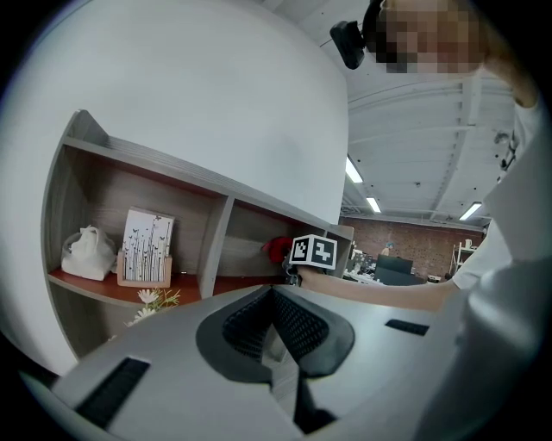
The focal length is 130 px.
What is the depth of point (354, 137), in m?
1.777
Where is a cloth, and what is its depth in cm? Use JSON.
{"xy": [278, 248], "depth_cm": 42.3}
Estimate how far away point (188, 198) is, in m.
0.271
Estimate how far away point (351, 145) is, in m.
1.994
